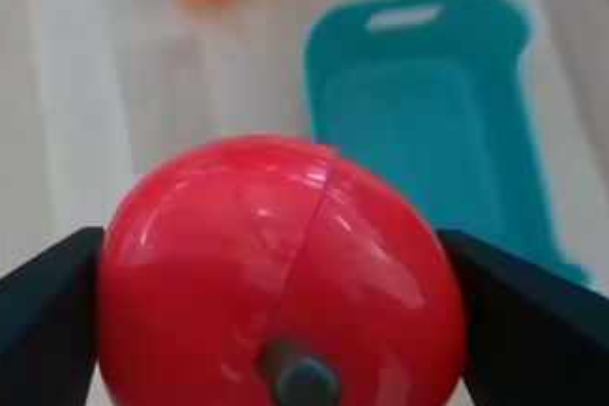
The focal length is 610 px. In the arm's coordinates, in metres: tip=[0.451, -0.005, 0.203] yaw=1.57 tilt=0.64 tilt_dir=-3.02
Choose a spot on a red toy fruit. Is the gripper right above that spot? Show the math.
Red toy fruit: at (282, 307)
Going straight down, the gripper lands at: (282, 264)
Offset right in the image ≈ 0.000 m
Offset up in the image ≈ -0.010 m
Image right, in the arm's axes = (cos(yaw), sin(yaw)) = (cos(1.57), sin(1.57)) = (0.001, 1.000)
Image up, in the arm's axes = (-sin(yaw), cos(yaw)) = (-1.000, 0.001)
Move = offset right * image right + offset up * image up = 0.000 * (0.001, 1.000) + (-0.010) * (-1.000, 0.001) = (0.010, 0.000) m
Target = tip + move = (0.451, -0.005) + (0.010, 0.000) = (0.461, -0.005) m
Length of the move = sqrt(0.010^2 + 0.000^2) = 0.010 m
Lined up (within 0.02 m)? 0.010 < 0.02, so yes
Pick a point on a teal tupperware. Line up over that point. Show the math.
Teal tupperware: at (411, 55)
Going straight down, the gripper lands at: (282, 264)
Offset right in the image ≈ 0.068 m
Offset up in the image ≈ 0.126 m
Image right, in the arm's axes = (cos(yaw), sin(yaw)) = (cos(1.57), sin(1.57)) = (0.001, 1.000)
Image up, in the arm's axes = (-sin(yaw), cos(yaw)) = (-1.000, 0.001)
Move = offset right * image right + offset up * image up = 0.068 * (0.001, 1.000) + 0.126 * (-1.000, 0.001) = (-0.126, 0.068) m
Target = tip + move = (0.451, -0.005) + (-0.126, 0.068) = (0.325, 0.063) m
Length of the move = sqrt((-0.126)^2 + 0.068^2) = 0.143 m
Already lined up (within 0.02 m)? 0.143 >= 0.02, so no
